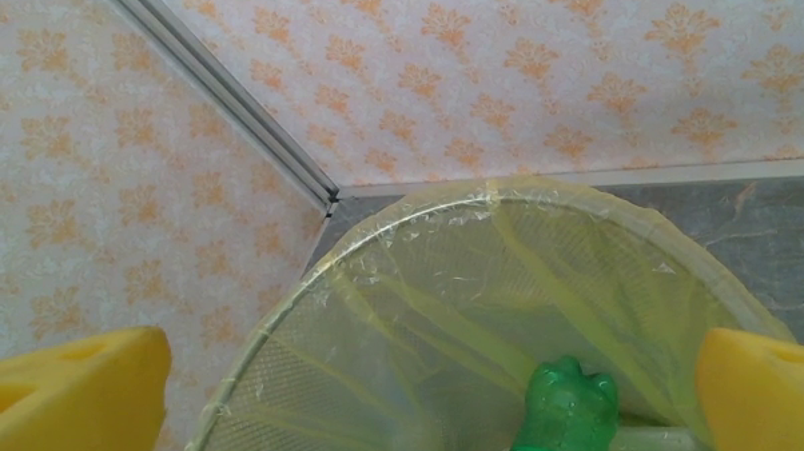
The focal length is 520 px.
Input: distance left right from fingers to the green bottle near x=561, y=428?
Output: right: 8.1 cm
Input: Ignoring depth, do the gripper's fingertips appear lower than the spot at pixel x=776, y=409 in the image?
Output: no
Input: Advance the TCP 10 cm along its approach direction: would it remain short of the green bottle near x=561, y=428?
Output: yes
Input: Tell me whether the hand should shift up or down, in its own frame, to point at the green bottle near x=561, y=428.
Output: down
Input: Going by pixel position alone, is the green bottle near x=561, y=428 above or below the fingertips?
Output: below
